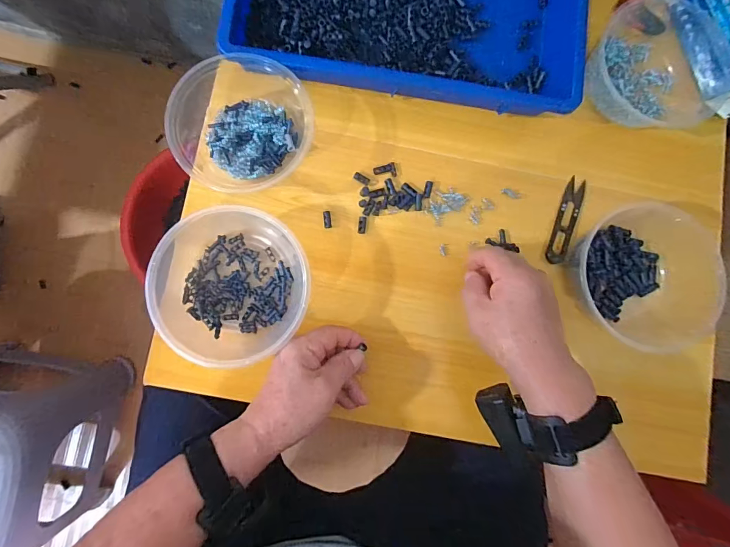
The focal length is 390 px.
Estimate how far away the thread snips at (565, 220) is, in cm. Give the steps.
Endpoints: (578, 181), (552, 264)
Physical size ≈ 9.7 cm
Size in pixels = sqrt((578 - 552)^2 + (264 - 181)^2) = 87 px
Distance = focal length * physical size / size in pixels = 390 * 9.7 / 87 = 43.5 cm
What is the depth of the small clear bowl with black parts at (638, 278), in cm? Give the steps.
Endpoints: (570, 278), (726, 277)
Physical size ≈ 16.1 cm
Size in pixels = sqrt((726 - 570)^2 + (278 - 277)^2) = 156 px
Distance = focal length * physical size / size in pixels = 390 * 16.1 / 156 = 40.3 cm
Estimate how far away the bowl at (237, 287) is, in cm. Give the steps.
Endpoints: (144, 287), (310, 287)
Physical size ≈ 16.3 cm
Size in pixels = 310 - 144 = 166 px
Distance = focal length * physical size / size in pixels = 390 * 16.3 / 166 = 38.3 cm
